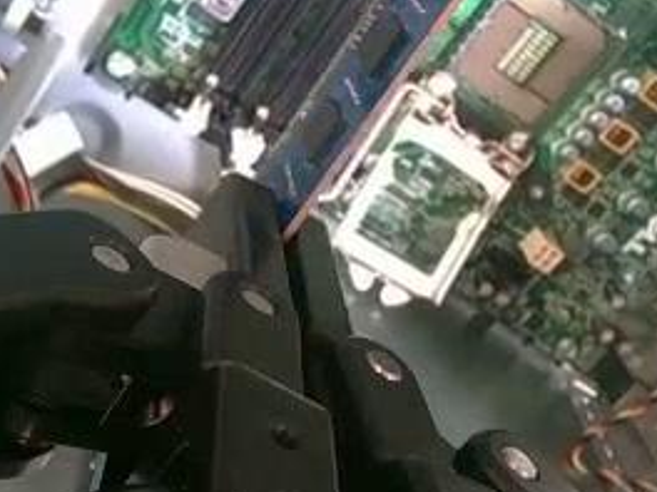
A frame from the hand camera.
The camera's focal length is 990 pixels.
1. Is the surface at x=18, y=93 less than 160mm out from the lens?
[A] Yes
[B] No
B
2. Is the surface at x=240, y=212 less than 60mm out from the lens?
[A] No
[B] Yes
A
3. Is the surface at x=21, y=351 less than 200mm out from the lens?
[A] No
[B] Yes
B
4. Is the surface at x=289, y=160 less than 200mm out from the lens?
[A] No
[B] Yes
B
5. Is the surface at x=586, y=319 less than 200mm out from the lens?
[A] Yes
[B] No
B
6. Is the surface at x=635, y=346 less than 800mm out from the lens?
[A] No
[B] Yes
B
